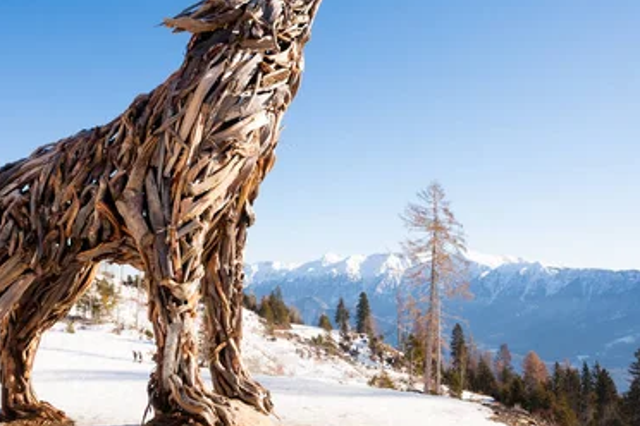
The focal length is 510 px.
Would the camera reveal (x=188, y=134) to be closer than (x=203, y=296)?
Yes

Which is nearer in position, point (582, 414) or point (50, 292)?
point (50, 292)

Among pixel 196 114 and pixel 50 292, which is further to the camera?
pixel 50 292

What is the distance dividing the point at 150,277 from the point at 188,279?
1.50 ft

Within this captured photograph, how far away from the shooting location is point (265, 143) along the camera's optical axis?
6.85m

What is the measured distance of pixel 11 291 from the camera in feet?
21.9

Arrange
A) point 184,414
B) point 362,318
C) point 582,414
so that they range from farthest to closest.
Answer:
point 362,318, point 582,414, point 184,414

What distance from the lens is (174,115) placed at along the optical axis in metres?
6.07

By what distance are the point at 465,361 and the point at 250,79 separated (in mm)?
52104

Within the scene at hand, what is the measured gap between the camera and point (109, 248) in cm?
676

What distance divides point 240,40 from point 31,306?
5411mm

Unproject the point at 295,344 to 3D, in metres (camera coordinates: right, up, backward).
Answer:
(-2.40, -12.22, -48.15)

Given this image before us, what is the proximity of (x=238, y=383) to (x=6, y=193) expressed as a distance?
4188 mm

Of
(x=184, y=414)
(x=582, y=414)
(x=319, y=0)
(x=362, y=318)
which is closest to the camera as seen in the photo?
(x=184, y=414)

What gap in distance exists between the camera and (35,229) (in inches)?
264

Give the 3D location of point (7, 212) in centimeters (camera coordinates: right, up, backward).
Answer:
(-422, 2, -671)

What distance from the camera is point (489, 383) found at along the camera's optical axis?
177 feet

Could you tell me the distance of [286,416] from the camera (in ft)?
31.2

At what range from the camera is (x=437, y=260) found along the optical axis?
21.8m

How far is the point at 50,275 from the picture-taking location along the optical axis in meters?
7.65

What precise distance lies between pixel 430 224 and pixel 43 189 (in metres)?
17.6

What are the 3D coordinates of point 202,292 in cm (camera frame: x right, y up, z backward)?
(-168, -112, -719)

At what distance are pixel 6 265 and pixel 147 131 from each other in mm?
2624
